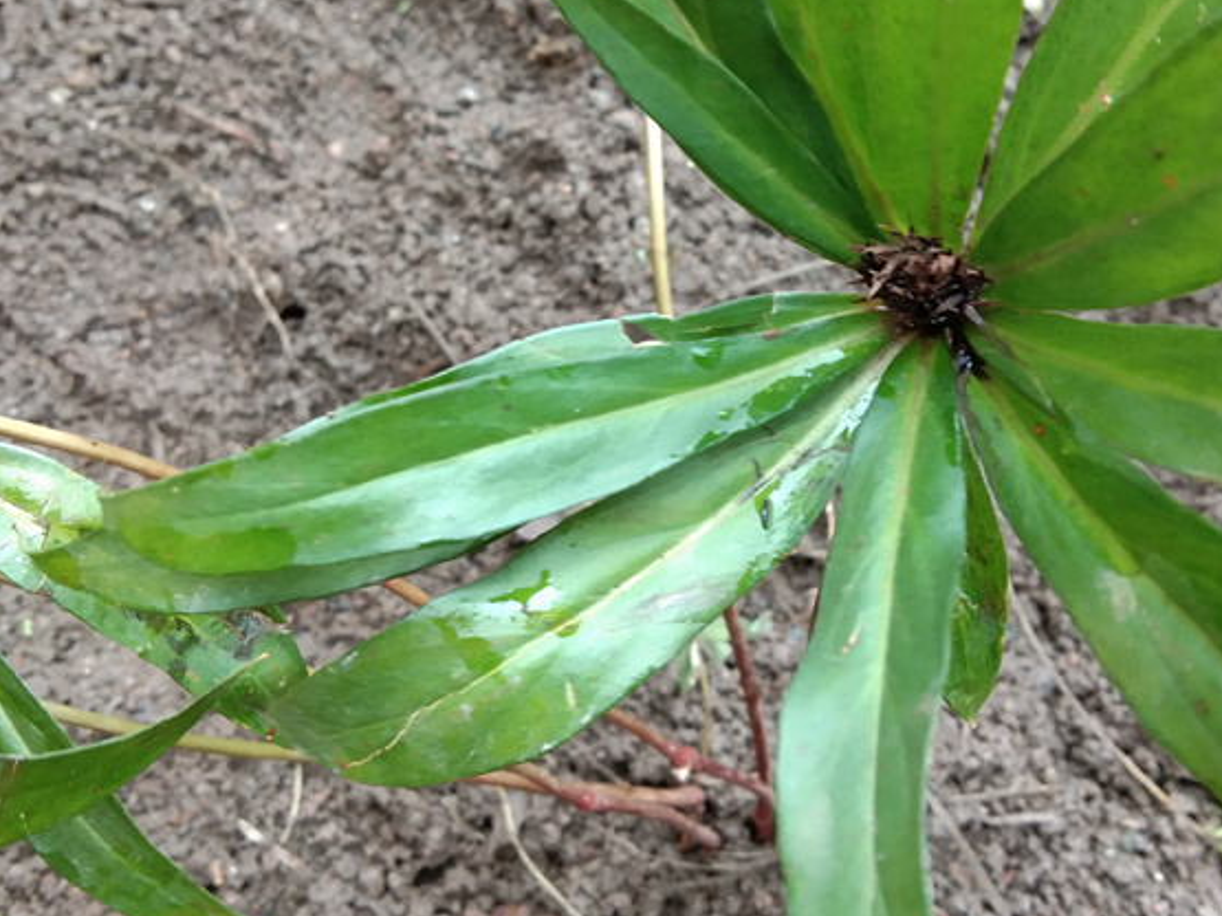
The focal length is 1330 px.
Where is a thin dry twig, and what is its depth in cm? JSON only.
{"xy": [1172, 804], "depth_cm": 19.2}
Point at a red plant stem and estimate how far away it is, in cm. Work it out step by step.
Location: (756, 725)
Opposite edges: (736, 606), (769, 840)
Apparent size = sqrt((769 - 736)^2 + (840 - 606)^2) = 236 px
Real size ≈ 3.4 cm
Distance = focal length * real size / apparent size = 1330 * 3.4 / 236 = 19.2 cm
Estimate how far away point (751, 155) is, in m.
0.130
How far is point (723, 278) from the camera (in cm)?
23.3
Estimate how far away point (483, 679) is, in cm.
11.7
